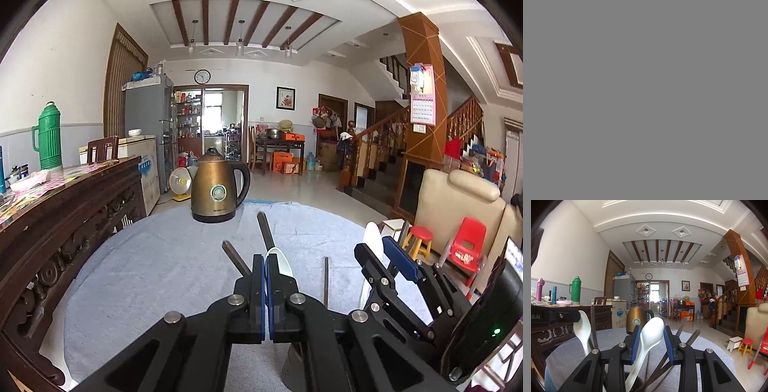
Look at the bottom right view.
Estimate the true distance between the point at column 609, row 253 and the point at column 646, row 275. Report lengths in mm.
~2585 millimeters

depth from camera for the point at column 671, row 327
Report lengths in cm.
~305.5 centimeters

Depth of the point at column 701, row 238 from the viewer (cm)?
~182.7 centimeters

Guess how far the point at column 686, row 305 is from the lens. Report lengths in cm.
~391.1 centimeters

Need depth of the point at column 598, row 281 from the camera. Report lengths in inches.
~84.6 inches

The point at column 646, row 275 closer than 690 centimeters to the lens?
Yes

